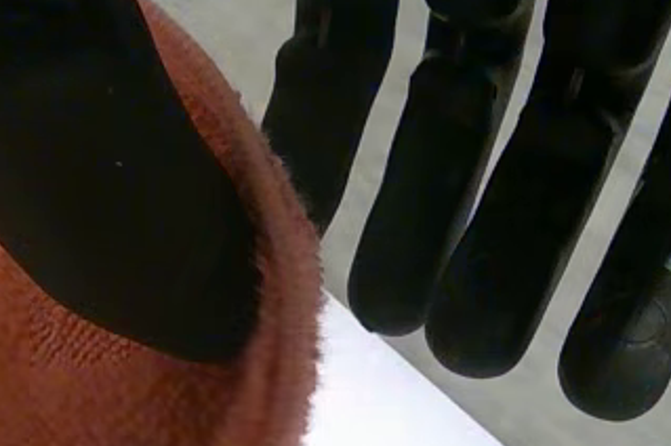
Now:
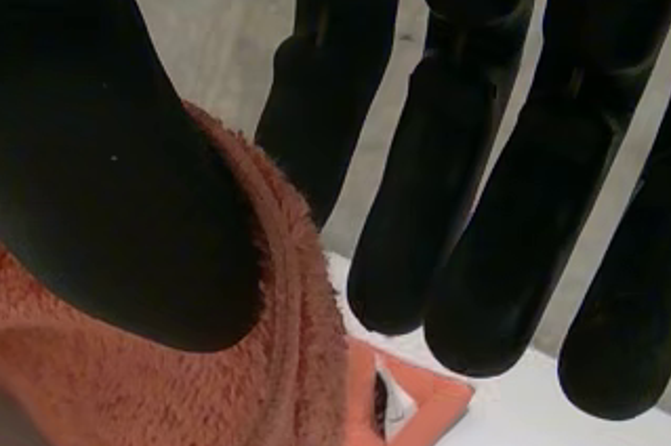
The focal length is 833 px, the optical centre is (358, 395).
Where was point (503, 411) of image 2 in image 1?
out of view
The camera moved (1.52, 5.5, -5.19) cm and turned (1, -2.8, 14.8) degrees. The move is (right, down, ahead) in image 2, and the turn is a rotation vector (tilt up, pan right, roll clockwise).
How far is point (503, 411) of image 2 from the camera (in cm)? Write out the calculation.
Match in image 1: out of view, so can't triangulate
Depth: about 47.8 cm
